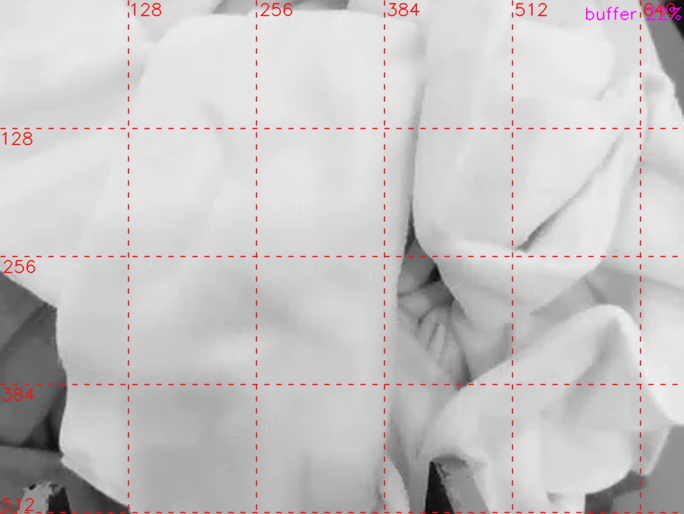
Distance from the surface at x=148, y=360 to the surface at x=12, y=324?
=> 6.5 cm
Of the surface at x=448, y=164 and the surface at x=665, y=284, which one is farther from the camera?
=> the surface at x=665, y=284
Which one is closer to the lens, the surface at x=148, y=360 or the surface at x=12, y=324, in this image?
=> the surface at x=148, y=360
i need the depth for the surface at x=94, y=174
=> 13.6 cm
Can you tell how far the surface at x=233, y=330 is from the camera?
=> 11.8 cm
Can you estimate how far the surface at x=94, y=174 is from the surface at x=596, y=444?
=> 13.4 cm
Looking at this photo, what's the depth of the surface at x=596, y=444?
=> 13.8 cm
